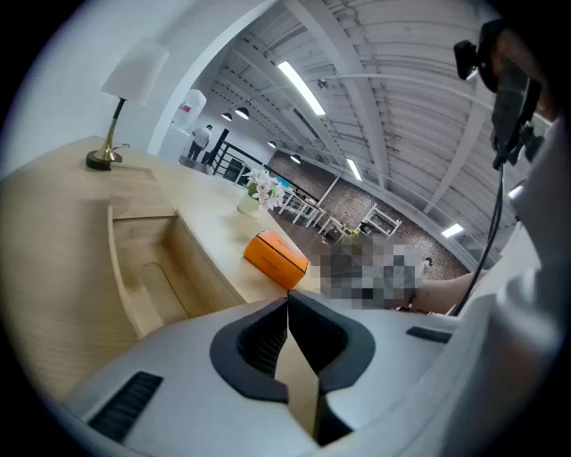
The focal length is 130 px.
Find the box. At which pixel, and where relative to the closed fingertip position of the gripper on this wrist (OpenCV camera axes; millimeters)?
(277, 260), offset (-32, 28, 207)

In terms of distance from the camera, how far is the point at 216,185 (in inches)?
25.01

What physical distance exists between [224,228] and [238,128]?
5486 mm

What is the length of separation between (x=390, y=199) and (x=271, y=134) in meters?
4.885

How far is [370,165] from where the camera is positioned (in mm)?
3492

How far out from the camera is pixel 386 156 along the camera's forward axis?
8.749 feet

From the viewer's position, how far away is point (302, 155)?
4.724 metres

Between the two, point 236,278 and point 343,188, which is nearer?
point 236,278

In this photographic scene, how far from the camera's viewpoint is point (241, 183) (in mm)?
3455

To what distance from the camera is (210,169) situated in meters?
3.251

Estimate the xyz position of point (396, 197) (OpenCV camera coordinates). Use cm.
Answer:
(359.3, -95.2, 364.4)

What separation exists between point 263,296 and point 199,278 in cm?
14.1

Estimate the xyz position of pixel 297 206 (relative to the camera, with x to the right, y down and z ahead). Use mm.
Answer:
(338, -642, 4246)

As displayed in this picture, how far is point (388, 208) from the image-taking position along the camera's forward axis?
384.5cm

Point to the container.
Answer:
(157, 267)

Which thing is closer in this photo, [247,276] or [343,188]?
[247,276]

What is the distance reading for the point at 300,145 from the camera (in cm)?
451.0

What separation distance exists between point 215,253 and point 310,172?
500.3 centimetres

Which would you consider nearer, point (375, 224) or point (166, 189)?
point (166, 189)
